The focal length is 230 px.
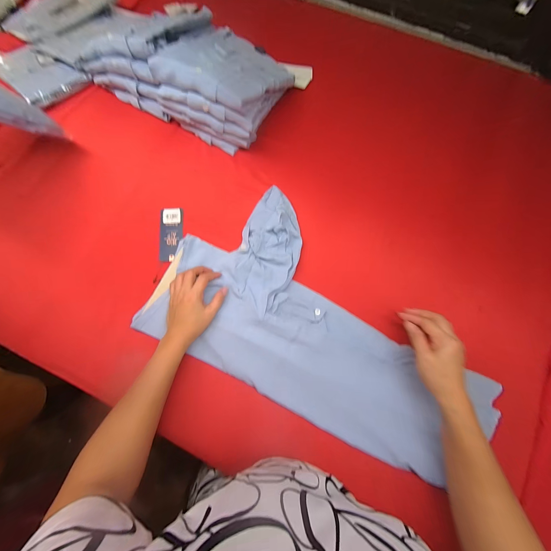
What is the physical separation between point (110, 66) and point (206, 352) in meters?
0.65

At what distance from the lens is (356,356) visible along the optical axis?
0.41 metres

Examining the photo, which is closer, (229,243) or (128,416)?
(128,416)

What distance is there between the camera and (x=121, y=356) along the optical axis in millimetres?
431

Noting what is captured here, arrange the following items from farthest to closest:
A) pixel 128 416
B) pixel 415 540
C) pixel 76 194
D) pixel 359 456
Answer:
pixel 76 194, pixel 359 456, pixel 128 416, pixel 415 540

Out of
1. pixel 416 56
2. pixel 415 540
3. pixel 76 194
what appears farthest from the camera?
pixel 416 56

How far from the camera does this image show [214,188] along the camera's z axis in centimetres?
52.7

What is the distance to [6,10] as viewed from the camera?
2.153 ft

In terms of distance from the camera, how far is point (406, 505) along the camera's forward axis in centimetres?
35.9

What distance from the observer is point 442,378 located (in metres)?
0.31

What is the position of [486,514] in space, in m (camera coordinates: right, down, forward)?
(0.253, 0.285, 0.278)

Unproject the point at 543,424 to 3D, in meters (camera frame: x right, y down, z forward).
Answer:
(0.462, 0.258, 0.400)

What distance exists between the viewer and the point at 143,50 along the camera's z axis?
0.47 meters

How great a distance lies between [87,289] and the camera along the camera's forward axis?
1.486 ft

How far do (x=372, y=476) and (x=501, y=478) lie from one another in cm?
17.4

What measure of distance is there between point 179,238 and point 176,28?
470mm

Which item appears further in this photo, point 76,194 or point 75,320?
point 76,194

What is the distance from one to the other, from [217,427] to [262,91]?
0.63m

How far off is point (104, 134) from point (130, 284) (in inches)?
15.45

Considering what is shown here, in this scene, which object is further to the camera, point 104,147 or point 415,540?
point 104,147

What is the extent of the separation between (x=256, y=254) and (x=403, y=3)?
1130 millimetres

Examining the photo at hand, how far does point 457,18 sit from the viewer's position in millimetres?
866

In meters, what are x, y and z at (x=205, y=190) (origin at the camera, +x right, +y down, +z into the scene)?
(-0.158, -0.193, 0.526)
